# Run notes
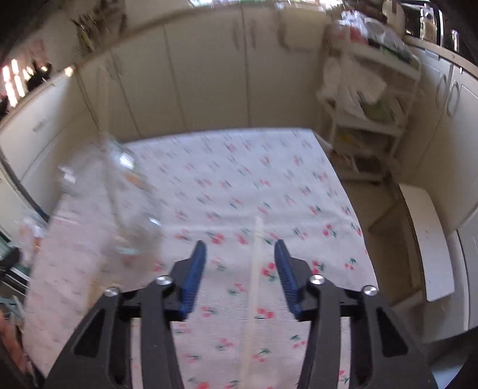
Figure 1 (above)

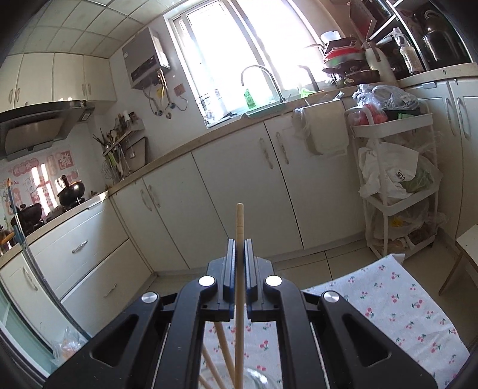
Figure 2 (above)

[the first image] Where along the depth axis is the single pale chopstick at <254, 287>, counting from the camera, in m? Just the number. 0.157
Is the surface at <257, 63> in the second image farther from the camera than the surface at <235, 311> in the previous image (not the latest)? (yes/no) Yes.
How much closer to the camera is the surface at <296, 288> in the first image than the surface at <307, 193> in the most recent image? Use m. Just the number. 0.729
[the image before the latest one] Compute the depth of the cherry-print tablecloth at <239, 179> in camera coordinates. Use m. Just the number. 0.243
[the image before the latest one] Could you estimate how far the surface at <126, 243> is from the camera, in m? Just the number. 0.179
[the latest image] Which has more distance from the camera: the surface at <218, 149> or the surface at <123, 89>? surface at <123, 89>
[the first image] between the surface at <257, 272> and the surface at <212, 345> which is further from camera surface at <257, 272>
